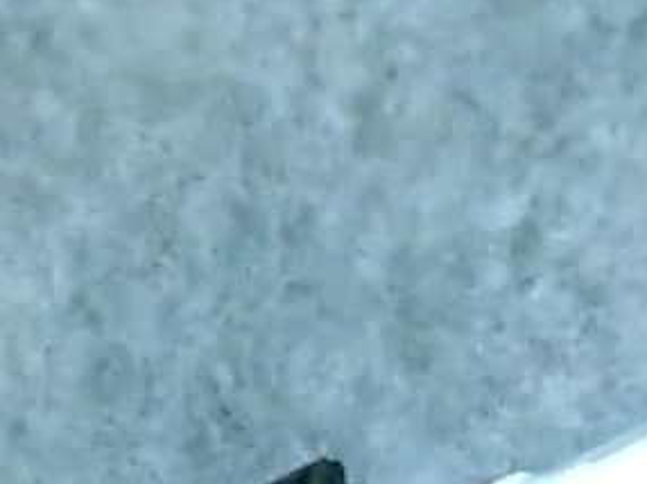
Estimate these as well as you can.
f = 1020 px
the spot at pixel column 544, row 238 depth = 11.9 cm
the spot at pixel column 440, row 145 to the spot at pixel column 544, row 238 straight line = 1.7 cm
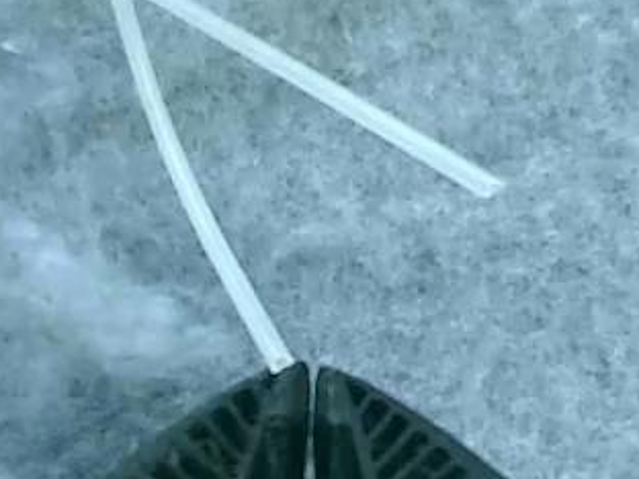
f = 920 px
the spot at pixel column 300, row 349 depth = 14.1 cm
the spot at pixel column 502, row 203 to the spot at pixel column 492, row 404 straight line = 3.1 cm
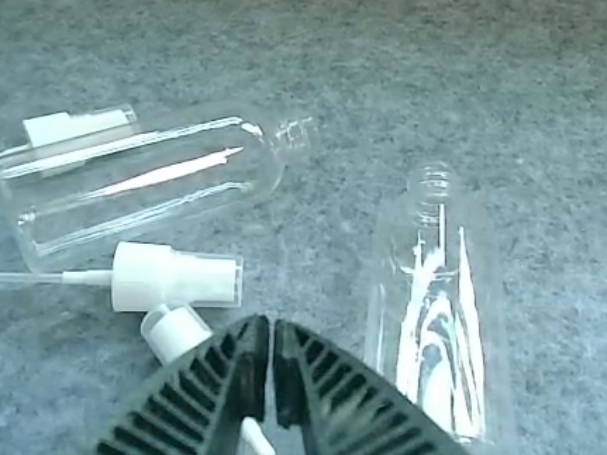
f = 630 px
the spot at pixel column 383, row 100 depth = 29.2 cm
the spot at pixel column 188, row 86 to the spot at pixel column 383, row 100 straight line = 9.0 cm
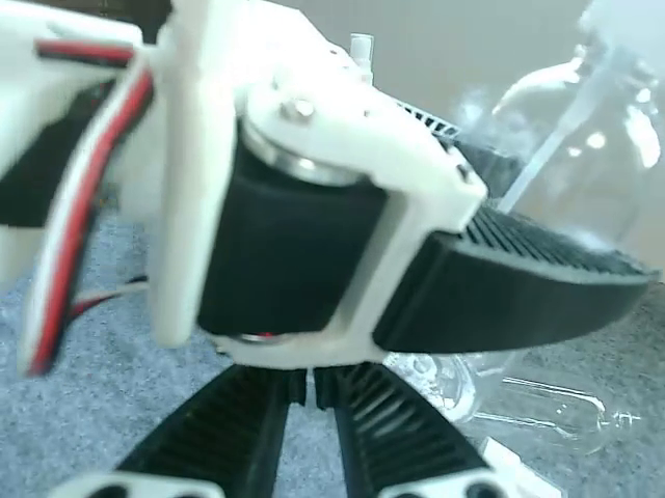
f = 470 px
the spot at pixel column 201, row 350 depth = 26.3 cm
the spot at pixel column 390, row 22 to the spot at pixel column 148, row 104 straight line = 47.6 cm
